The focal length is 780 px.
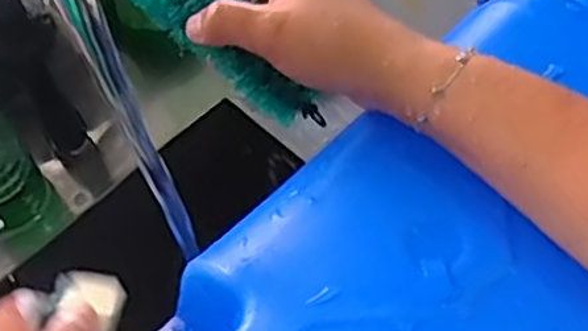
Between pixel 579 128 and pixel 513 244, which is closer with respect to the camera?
pixel 579 128

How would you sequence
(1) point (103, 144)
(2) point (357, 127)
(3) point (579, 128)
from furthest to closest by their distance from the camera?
1. (1) point (103, 144)
2. (2) point (357, 127)
3. (3) point (579, 128)

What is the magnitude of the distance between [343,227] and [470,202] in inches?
2.43

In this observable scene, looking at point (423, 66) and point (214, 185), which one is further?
point (214, 185)

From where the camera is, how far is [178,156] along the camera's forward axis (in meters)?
0.690

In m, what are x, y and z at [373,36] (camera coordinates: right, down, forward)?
(0.037, -0.060, 0.358)

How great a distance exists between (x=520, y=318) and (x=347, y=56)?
14.3 centimetres

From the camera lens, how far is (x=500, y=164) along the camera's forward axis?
34.2cm

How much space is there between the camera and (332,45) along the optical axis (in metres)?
0.358

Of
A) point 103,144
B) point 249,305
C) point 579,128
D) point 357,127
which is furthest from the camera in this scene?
point 103,144

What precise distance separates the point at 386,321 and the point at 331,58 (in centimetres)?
12.2

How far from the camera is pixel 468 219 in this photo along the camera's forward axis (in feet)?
1.192

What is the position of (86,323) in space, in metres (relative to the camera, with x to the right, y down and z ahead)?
(-0.086, 0.066, 0.337)

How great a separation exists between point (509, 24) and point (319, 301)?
194 millimetres

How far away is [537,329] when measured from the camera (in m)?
0.340

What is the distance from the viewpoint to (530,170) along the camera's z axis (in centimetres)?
33.4

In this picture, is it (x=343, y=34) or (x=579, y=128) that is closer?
(x=579, y=128)

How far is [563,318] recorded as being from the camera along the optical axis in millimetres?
343

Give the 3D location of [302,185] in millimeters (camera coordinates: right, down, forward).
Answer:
(5, 10, 394)

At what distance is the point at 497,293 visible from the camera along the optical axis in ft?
1.143

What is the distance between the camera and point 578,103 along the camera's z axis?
0.335 metres

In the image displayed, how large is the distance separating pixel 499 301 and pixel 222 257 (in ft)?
0.431

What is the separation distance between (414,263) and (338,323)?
0.044 meters
